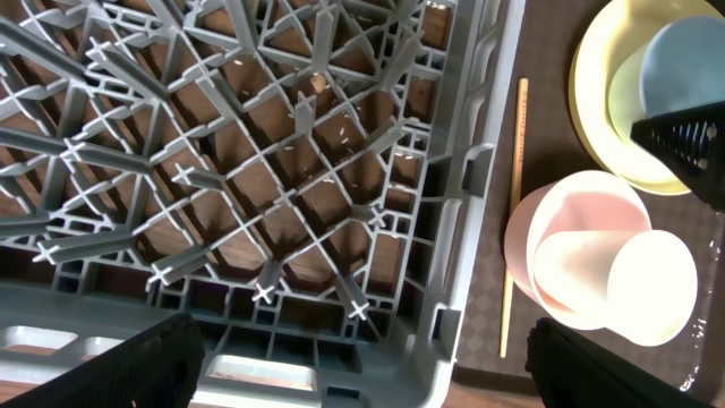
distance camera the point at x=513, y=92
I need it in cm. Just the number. 32
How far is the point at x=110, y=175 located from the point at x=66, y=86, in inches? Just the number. 3
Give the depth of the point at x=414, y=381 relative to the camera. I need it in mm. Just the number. 225
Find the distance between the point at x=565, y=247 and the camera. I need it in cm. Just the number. 28
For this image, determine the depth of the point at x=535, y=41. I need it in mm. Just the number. 321
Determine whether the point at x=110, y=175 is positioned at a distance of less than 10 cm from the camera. No.
